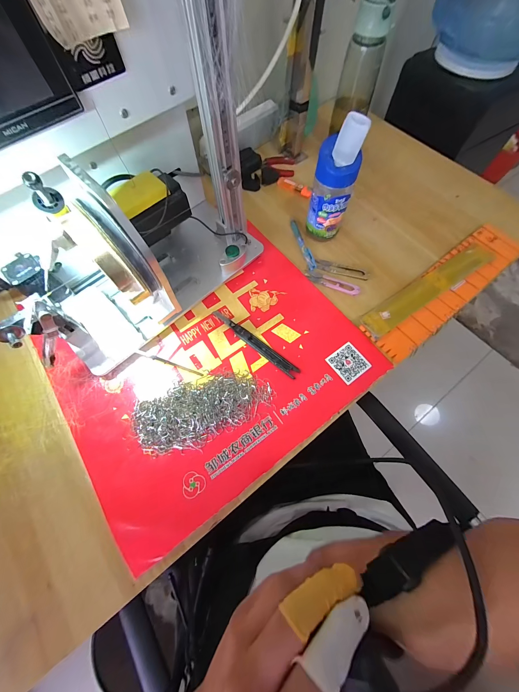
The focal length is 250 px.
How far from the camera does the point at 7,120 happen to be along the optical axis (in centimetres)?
23.6

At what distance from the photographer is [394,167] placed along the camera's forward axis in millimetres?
565

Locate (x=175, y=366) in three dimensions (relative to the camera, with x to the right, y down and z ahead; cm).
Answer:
(-13.0, 3.1, 39.0)

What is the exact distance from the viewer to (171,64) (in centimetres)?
29.8

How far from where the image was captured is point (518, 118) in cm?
67.3

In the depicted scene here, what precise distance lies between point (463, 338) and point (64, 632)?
143.1 cm

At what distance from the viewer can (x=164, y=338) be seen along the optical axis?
1.358 ft

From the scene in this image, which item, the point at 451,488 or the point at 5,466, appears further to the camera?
the point at 451,488

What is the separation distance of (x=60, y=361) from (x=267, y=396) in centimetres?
32.5

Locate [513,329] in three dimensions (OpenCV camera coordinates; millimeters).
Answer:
(1154, -73, 1146)

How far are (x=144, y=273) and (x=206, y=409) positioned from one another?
19.4 centimetres

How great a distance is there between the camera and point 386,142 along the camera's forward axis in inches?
23.33

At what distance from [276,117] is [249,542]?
2.786 feet

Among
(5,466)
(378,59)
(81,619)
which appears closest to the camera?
(81,619)

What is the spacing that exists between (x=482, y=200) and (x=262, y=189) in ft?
1.472

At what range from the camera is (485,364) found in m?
1.075

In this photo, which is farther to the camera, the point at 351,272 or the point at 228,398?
the point at 351,272

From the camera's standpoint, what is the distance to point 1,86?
0.221 metres

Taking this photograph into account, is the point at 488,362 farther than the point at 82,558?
Yes

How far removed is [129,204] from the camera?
1.130 ft

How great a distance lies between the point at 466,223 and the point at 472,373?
2.764 feet

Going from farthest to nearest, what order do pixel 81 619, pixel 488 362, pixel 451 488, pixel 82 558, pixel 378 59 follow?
pixel 488 362 > pixel 378 59 > pixel 451 488 > pixel 82 558 > pixel 81 619

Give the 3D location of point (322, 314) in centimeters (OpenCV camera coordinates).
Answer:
(10.6, -5.4, 42.6)
